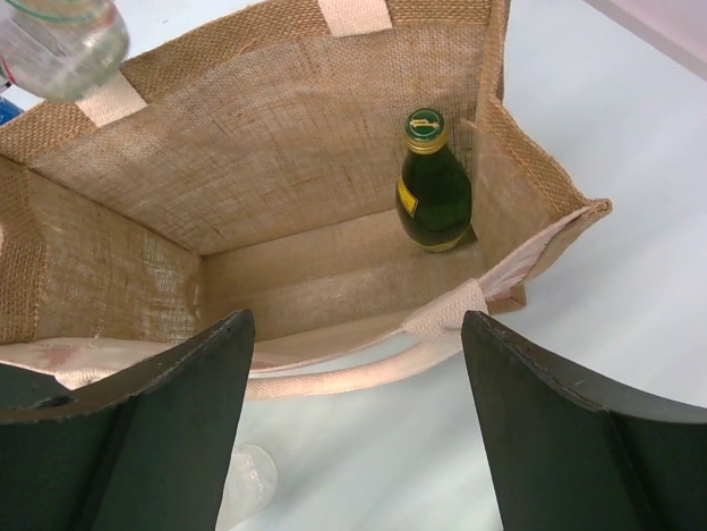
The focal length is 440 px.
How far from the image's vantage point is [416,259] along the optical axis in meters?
0.451

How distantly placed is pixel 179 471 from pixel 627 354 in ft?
1.343

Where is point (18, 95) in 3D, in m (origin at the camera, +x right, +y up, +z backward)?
(-0.496, 0.251, -0.659)

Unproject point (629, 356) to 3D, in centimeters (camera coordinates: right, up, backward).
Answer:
(24.6, -8.1, -38.6)

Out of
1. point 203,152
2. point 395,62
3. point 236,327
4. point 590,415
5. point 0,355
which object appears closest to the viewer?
point 590,415

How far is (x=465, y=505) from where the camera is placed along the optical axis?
0.384m

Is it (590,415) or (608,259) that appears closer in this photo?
(590,415)

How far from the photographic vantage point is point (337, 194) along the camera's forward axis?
445 mm

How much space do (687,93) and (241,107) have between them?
43.8 centimetres

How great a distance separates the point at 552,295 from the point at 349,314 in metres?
0.197

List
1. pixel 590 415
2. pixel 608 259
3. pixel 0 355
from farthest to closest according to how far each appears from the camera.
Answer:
pixel 608 259 > pixel 0 355 > pixel 590 415

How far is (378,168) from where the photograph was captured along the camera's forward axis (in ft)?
1.331

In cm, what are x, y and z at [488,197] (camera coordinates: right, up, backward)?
(9.0, 4.5, -29.3)

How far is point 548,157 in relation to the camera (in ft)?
0.642

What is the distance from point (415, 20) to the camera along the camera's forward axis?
0.832ft

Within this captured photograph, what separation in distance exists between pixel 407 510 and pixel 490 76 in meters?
0.359

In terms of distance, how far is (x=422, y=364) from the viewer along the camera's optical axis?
10.22 inches

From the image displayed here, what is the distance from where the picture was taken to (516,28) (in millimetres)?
502

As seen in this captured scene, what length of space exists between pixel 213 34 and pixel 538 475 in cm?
28.7

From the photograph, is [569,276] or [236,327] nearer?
[236,327]

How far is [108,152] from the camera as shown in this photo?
311 mm

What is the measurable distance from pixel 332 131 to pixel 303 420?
0.274 metres

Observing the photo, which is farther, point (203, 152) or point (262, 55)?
point (203, 152)
